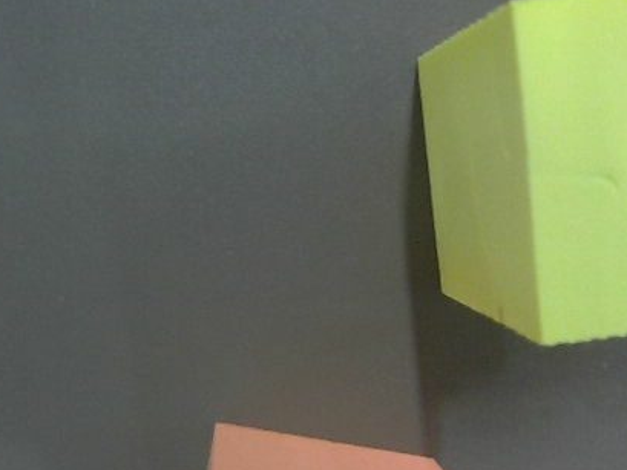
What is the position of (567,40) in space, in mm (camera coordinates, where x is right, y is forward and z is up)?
(45, 129, 34)

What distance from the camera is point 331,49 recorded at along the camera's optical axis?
0.184m

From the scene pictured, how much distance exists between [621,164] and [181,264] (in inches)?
4.15

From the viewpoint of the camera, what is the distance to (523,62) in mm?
129

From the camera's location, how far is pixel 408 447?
0.196m

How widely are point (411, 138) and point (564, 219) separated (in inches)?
2.54

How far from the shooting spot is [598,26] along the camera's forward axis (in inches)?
5.11

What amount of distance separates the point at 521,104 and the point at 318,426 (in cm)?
10.4

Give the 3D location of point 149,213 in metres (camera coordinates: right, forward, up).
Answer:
(-0.043, 0.182, 0.006)

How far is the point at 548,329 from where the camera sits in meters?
0.133

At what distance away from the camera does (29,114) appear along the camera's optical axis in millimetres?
176

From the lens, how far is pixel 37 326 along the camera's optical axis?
18.0cm

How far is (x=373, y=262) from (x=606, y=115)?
75 millimetres

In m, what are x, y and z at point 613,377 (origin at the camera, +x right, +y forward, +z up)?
(0.082, 0.202, -0.039)

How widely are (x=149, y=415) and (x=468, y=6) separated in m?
0.136

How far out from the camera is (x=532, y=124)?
0.425 feet

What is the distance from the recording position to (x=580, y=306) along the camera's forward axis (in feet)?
0.437

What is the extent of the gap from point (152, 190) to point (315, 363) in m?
0.063
